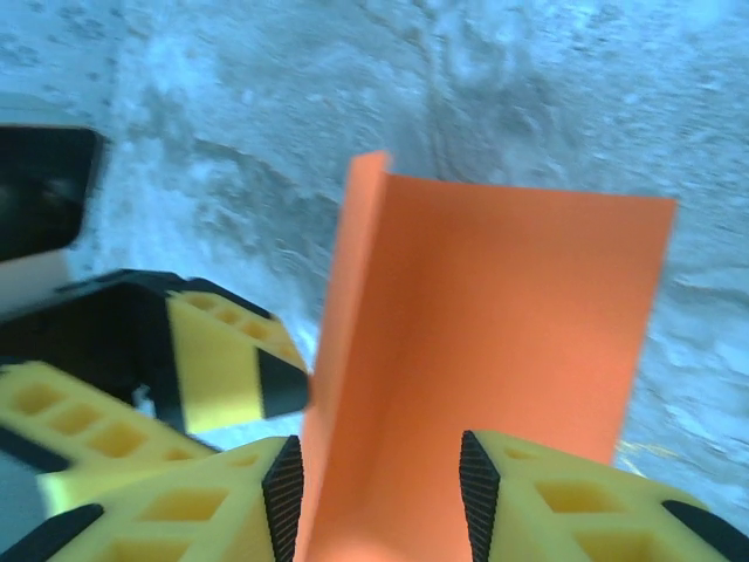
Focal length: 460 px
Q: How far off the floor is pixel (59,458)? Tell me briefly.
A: It's 5.0 inches up.
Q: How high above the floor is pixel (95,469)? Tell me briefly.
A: It's 4.8 inches up.
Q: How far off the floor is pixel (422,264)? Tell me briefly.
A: It's 0.0 inches up.
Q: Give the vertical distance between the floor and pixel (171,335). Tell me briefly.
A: Its height is 3.3 inches.
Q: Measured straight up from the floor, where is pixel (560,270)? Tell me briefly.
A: It's 0.0 inches up.
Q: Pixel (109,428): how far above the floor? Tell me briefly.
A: Its height is 4.6 inches.
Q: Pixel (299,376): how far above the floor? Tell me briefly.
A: Its height is 2.2 inches.
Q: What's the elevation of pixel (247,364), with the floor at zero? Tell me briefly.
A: Its height is 2.6 inches.
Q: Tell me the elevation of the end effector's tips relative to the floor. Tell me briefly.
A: The tips are 3.2 inches up.
